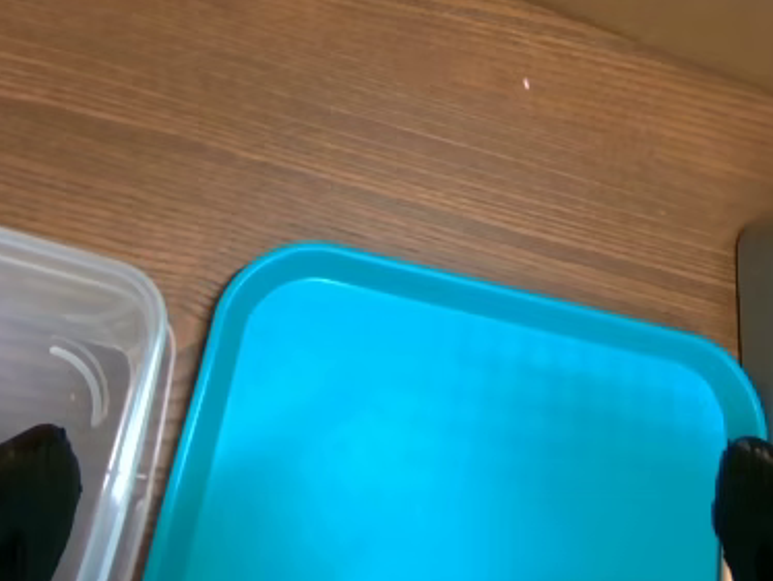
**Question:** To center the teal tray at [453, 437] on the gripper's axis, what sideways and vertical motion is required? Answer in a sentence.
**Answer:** To center the teal tray at [453, 437] on the tool axis, the gripper moves 2.8 cm right and 16.7 cm down.

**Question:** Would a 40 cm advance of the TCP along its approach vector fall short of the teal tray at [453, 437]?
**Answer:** no

